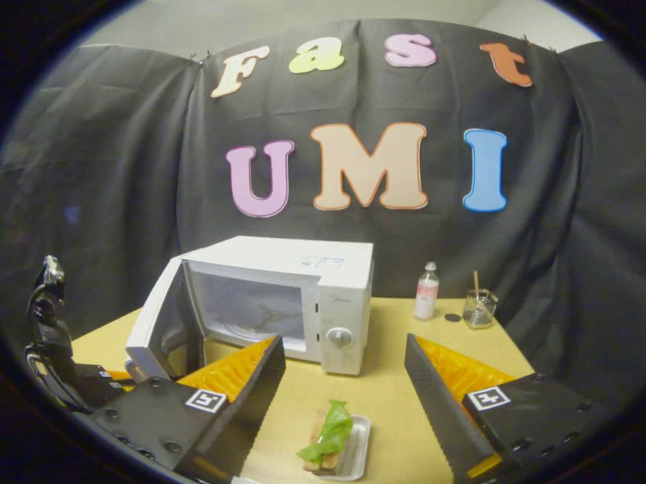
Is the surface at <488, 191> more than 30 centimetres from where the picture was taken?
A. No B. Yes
B.
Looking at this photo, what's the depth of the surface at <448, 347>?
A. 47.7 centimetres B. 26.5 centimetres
A.
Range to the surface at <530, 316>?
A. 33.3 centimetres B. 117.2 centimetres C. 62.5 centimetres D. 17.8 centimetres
C.
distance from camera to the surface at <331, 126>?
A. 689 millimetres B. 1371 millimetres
A.
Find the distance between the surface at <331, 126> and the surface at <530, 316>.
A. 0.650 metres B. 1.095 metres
B.
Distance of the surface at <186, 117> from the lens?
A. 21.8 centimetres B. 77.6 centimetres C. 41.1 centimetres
B.
